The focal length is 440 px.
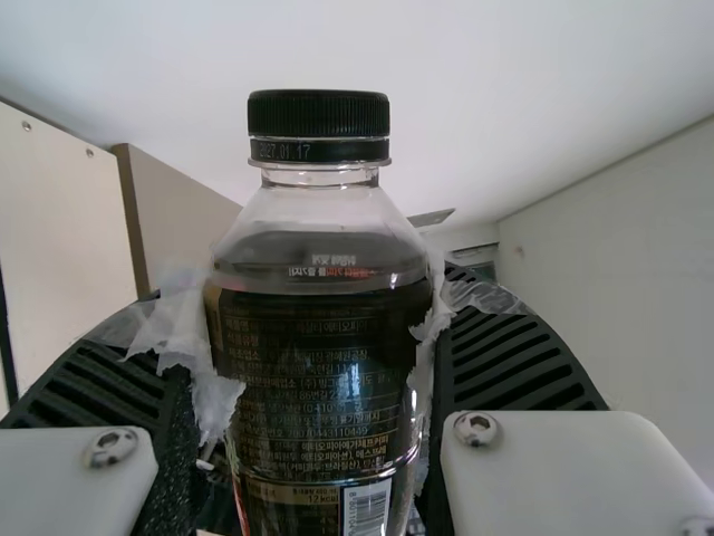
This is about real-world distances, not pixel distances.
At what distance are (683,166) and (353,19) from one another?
914 millimetres

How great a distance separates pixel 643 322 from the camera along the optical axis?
1190 mm

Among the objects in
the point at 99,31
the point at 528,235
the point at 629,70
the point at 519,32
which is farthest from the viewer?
the point at 528,235

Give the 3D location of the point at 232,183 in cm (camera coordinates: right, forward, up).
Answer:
(-28.7, 100.2, 17.8)

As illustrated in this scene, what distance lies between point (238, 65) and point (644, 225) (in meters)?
1.08

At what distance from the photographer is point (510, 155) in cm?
101.8

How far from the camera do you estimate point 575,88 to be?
758 mm

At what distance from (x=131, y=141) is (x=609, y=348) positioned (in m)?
1.38

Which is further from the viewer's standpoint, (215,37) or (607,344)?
(607,344)

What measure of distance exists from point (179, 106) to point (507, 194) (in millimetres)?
956

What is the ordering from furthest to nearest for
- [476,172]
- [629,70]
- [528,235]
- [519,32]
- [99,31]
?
[528,235]
[476,172]
[629,70]
[519,32]
[99,31]

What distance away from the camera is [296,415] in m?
0.10

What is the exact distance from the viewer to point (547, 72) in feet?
2.30

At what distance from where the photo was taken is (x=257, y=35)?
1.774ft

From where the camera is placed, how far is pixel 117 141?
0.75m

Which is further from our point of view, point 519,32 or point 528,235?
point 528,235

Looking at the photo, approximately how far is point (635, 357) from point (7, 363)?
1.41m

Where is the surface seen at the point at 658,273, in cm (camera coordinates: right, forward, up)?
(78.6, 112.3, -3.1)

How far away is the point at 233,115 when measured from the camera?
2.373ft

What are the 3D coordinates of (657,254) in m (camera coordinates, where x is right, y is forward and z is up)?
(0.779, 1.118, 0.018)

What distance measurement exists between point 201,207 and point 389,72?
0.52m

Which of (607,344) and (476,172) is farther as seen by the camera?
(607,344)

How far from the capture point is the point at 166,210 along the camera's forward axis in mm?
849
